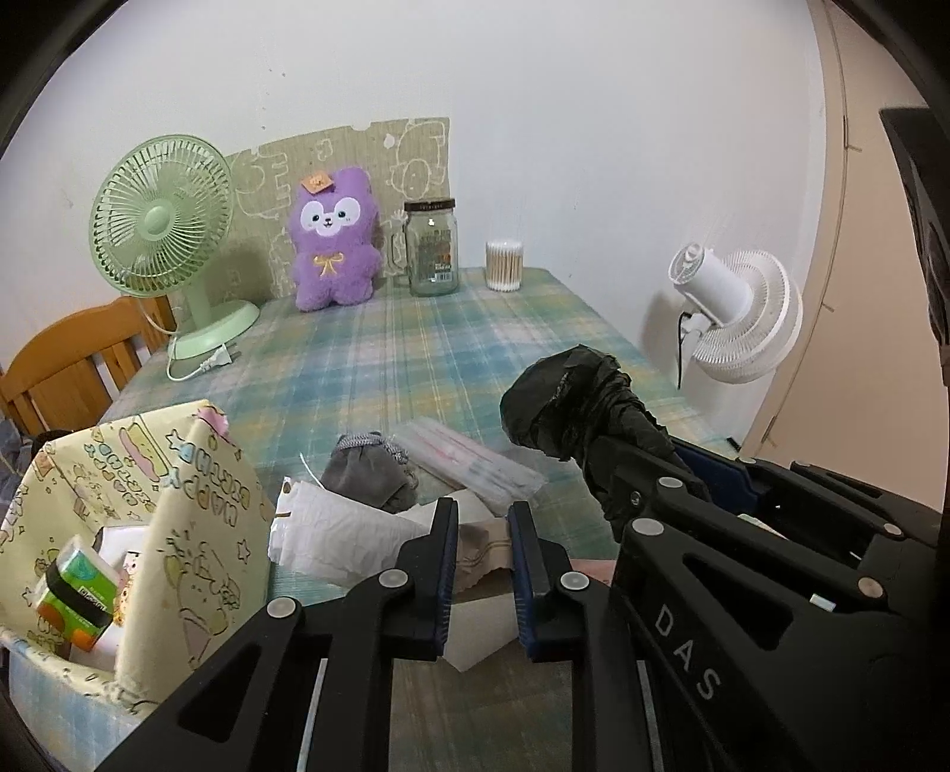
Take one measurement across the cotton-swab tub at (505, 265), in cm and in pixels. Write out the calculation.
True size ≈ 5.6 cm
Opposite edges: (485, 265), (523, 265)
Size in the image = 523 - 485 = 38 px
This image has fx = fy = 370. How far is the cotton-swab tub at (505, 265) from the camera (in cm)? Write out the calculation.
Depth = focal length * true size / size in the image = 370 * 5.6 / 38 = 54.5 cm
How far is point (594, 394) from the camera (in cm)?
14.3
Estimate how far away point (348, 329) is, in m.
0.430
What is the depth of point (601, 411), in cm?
13.9
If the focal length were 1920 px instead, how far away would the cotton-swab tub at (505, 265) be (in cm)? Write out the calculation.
Depth = focal length * true size / size in the image = 1920 * 5.6 / 38 = 282.9 cm
